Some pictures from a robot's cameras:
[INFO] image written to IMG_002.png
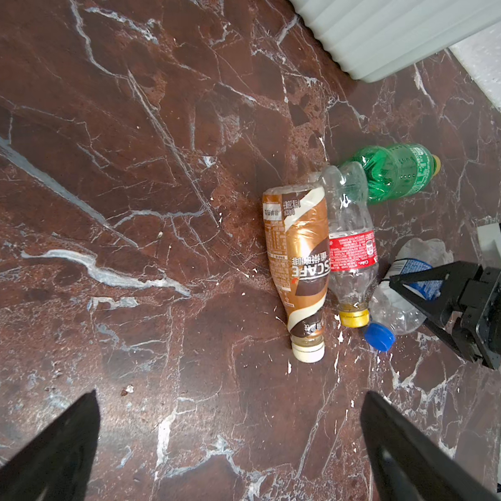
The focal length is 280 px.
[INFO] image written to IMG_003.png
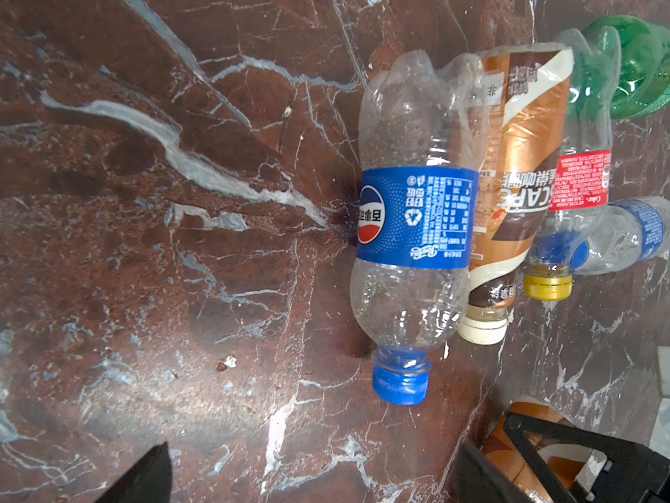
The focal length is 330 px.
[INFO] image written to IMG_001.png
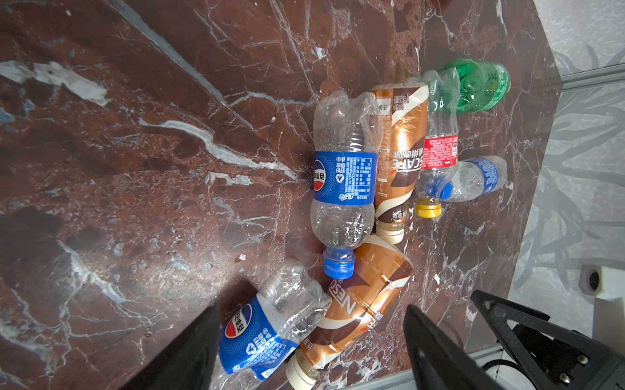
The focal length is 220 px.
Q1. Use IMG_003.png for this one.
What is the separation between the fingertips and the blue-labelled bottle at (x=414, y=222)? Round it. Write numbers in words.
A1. Ten centimetres.

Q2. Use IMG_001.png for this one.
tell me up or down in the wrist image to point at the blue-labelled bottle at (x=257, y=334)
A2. Down.

